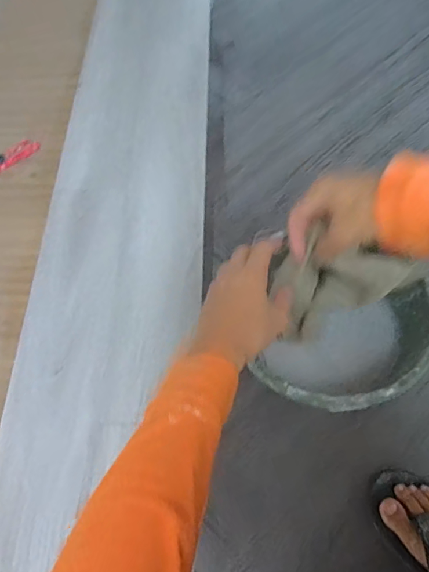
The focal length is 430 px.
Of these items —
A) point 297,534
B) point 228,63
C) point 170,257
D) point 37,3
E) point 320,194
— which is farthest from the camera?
point 37,3

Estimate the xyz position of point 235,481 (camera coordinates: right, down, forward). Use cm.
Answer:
(2.8, 27.1, 57.0)

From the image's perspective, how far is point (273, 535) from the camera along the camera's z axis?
53.8cm

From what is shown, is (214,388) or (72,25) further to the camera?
(72,25)

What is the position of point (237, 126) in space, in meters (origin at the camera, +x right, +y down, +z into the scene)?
(0.049, -0.337, 0.945)

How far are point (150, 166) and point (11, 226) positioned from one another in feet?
0.97

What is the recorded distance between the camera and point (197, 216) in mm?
832

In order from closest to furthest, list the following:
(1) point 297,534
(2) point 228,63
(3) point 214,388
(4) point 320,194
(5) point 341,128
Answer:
(3) point 214,388 < (4) point 320,194 < (1) point 297,534 < (5) point 341,128 < (2) point 228,63

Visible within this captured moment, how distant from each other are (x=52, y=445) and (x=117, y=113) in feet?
2.33

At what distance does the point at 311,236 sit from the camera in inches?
17.46

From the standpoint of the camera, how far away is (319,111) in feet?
3.11

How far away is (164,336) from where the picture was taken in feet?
2.29

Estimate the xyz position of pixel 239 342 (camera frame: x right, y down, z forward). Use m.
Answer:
(0.022, 0.051, 0.378)

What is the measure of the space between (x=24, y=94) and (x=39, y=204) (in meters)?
0.48

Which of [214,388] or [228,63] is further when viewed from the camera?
[228,63]

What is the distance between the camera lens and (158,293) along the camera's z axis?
0.74 metres

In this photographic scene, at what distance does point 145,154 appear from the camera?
0.91 metres

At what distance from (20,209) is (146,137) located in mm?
300

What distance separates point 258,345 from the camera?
387mm

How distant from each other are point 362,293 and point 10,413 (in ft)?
1.79

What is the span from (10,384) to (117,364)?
0.574ft

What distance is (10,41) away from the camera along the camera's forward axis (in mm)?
1214

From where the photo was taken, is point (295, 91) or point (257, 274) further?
point (295, 91)
